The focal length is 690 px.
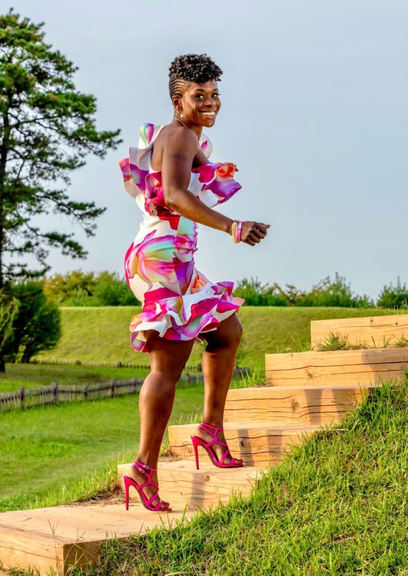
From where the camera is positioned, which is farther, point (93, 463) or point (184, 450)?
point (93, 463)

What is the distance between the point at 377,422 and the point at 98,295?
2657 centimetres

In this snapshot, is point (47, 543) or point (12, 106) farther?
point (12, 106)

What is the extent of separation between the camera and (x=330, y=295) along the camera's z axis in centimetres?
2475

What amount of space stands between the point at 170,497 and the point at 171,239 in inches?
60.5

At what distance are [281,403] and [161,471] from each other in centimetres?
95

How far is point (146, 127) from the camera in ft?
12.2

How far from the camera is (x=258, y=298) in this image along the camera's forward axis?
993 inches

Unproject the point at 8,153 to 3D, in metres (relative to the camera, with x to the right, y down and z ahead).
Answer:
(-5.59, -3.84, 19.69)

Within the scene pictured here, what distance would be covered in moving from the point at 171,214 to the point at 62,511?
6.11 ft

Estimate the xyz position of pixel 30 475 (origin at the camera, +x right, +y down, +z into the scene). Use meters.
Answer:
(-2.07, 2.23, 8.22)

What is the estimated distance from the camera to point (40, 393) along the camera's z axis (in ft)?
45.5

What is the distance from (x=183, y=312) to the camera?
11.6ft

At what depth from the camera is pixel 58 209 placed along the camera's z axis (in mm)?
19797

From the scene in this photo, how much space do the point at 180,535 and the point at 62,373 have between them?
17.2 metres

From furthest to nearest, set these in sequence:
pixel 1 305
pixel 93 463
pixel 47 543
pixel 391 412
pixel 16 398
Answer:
pixel 1 305 → pixel 16 398 → pixel 93 463 → pixel 391 412 → pixel 47 543

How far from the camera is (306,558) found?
3.07 meters

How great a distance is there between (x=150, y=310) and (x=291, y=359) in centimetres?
204

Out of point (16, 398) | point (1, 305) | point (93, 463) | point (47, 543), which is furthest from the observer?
point (1, 305)

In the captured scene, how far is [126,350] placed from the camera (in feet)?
77.1

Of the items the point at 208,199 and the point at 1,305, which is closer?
the point at 208,199

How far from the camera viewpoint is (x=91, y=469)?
8109 mm

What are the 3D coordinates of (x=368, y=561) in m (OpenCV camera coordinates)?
(0.72, 1.19, 3.02)
